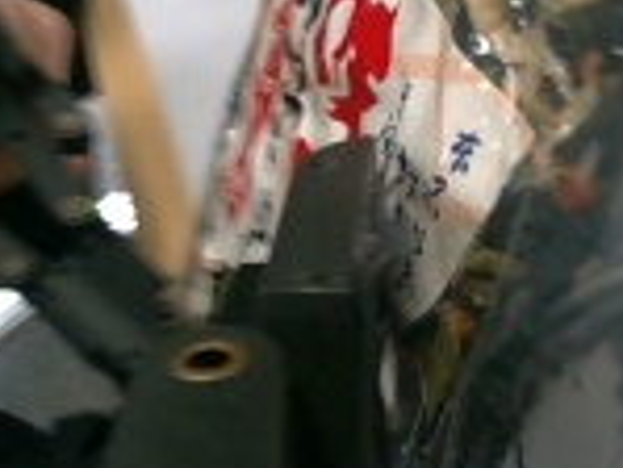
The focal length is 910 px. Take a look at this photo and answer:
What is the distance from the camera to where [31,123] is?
0.24 meters

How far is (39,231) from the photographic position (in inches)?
9.82

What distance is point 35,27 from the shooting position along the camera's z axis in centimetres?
25.4

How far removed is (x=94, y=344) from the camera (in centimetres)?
22.9

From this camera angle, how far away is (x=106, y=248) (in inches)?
9.38

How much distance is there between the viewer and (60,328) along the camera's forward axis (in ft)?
0.76

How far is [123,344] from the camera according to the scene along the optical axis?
0.748 ft

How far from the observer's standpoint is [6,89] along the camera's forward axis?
0.24m
